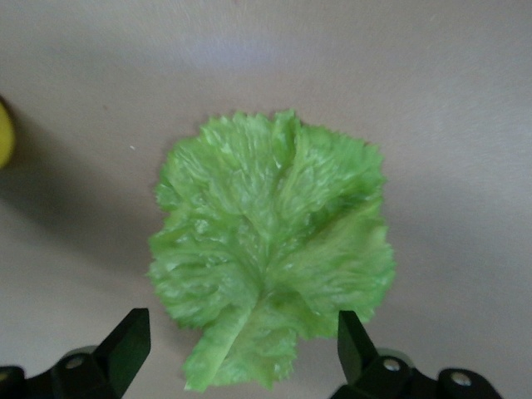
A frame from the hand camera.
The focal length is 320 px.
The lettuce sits 6.1 inches from the camera.
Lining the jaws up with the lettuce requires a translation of 0.5 inches to the right and 1.5 inches up.
